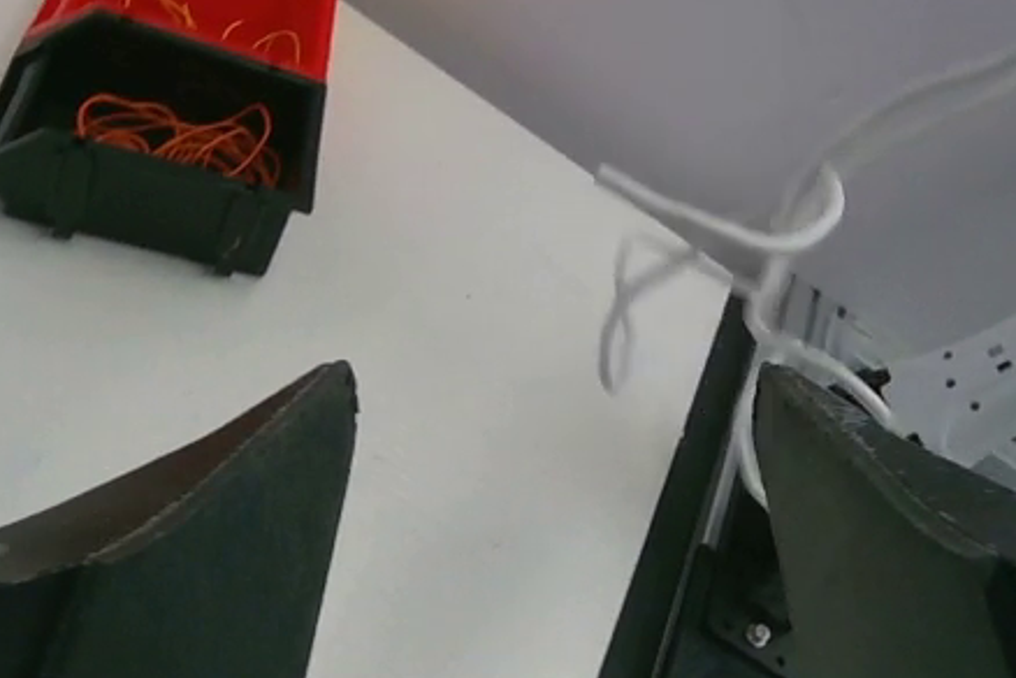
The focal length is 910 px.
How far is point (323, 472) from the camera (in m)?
0.13
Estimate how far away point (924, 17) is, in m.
0.70
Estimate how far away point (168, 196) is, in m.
0.50
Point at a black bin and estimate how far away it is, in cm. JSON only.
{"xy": [63, 182], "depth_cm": 48.2}
